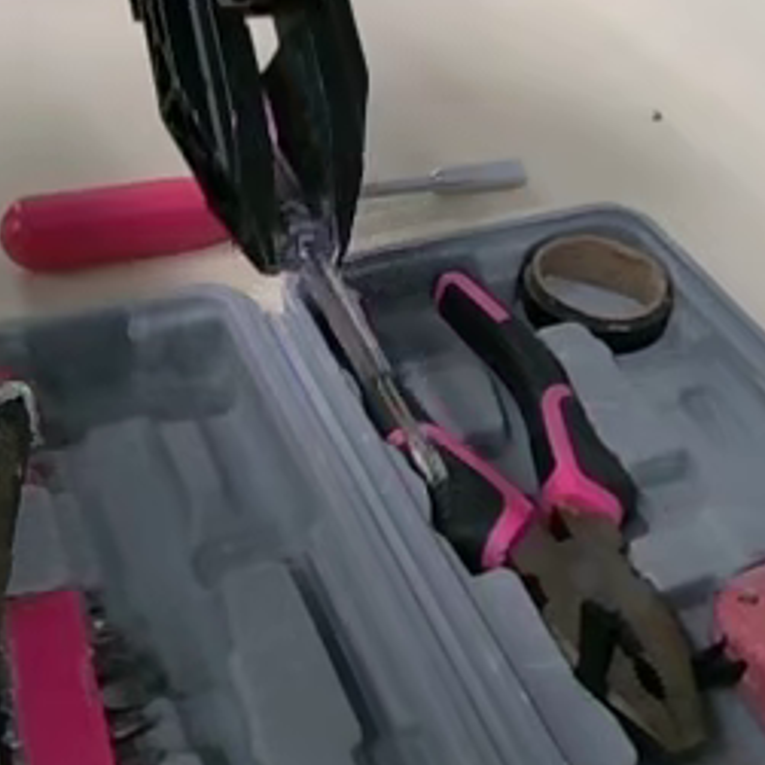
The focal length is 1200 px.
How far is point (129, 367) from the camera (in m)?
0.31
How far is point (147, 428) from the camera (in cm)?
30.4
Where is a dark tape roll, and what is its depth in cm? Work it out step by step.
Position in the image: (595, 284)
Opposite edges: (526, 263), (673, 313)
Size in the image = sqrt((673 - 526)^2 + (313 - 263)^2) = 155 px
Actual size ≈ 4.2 cm
Distance = focal length * actual size / size in the image = 1200 * 4.2 / 155 = 32.5 cm
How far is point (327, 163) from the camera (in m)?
0.25
